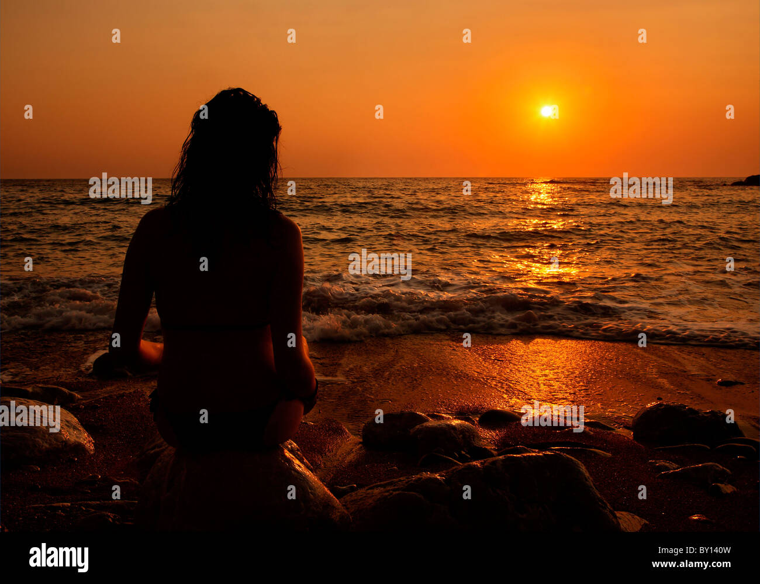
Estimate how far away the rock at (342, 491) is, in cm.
325.8
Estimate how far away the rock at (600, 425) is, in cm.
439.8
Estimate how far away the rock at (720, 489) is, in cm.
325.9
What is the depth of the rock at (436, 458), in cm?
364.5
